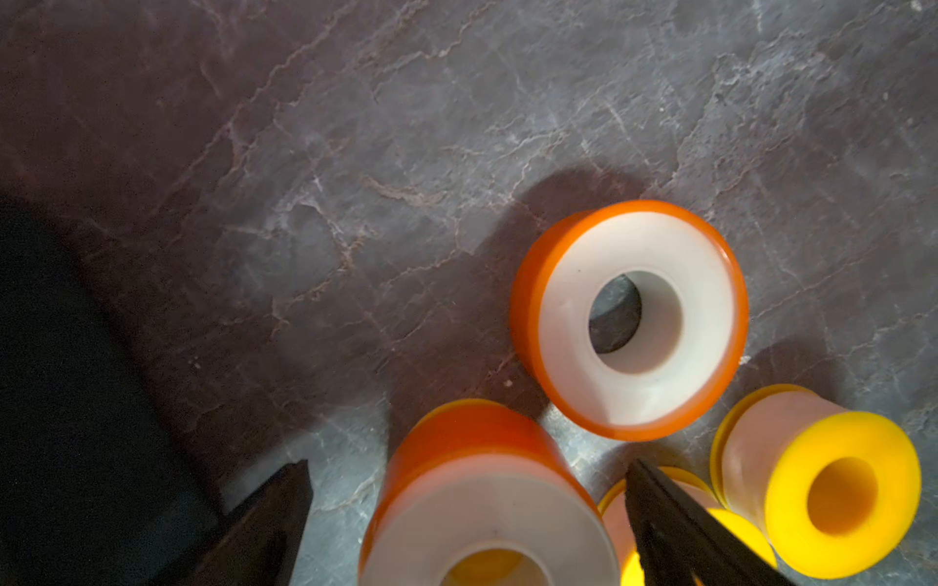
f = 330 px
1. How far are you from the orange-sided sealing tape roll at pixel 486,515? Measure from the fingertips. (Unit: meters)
That's about 0.015 metres.
